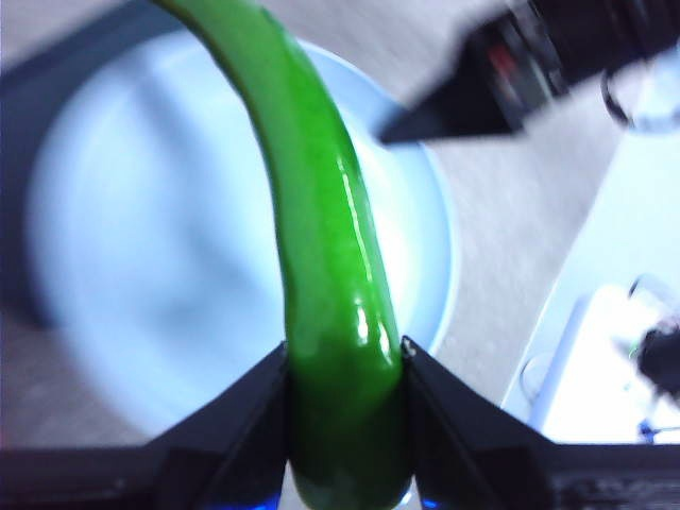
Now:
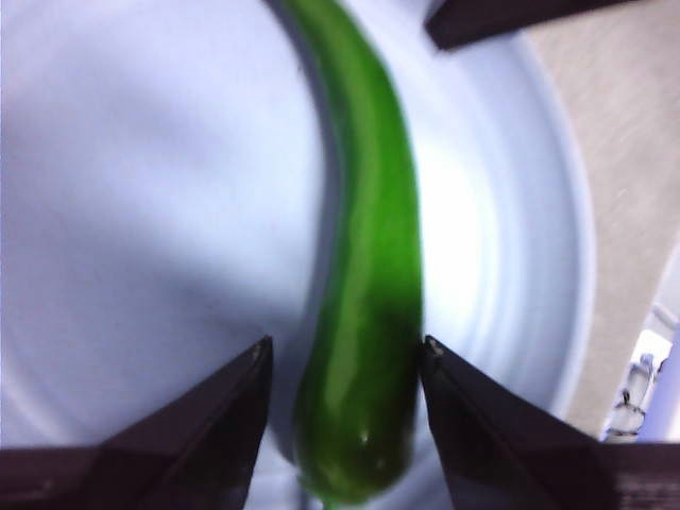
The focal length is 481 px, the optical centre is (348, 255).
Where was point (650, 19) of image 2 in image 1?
[540, 138]
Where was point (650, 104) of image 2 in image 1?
[536, 197]
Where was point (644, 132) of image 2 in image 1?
[531, 216]
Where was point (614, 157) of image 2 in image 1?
[509, 232]
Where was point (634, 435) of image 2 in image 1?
hidden
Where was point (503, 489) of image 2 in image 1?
on the gripper
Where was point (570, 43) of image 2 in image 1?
[481, 149]
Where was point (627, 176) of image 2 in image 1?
[517, 246]
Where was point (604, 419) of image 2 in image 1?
hidden
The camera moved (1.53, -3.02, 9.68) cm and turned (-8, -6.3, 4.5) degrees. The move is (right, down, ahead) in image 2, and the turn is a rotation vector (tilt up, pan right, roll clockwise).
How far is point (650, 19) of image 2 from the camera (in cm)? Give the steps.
In image 1: (540, 138)
Lens distortion: small
With the camera's turn undone = (540, 138) rotated by (8, 6.3, -4.5) degrees = (602, 37)
Shift in x = 602 - 650 = -48 px
Pixels from centre = 602 - 348 = 254 px
Depth = (focal length · move right - pixels from centre · move ahead) / shift = (481 · 1.53 - 254 · 9.68) / (-48) = (735.93 - 2458.72) / (-48) = -1722.79 / (-48) = 35.9 cm
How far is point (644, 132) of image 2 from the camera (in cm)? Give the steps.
In image 1: (531, 216)
Lens distortion: small
With the camera's turn undone = (531, 216) rotated by (8, 6.3, -4.5) degrees = (593, 126)
Shift in x = 593 - 644 = -51 px
Pixels from centre = 593 - 348 = 245 px
Depth = (focal length · move right - pixels from centre · move ahead) / shift = (481 · 1.53 - 245 · 9.68) / (-51) = (735.93 - 2371.6) / (-51) = -1635.67 / (-51) = 32.1 cm
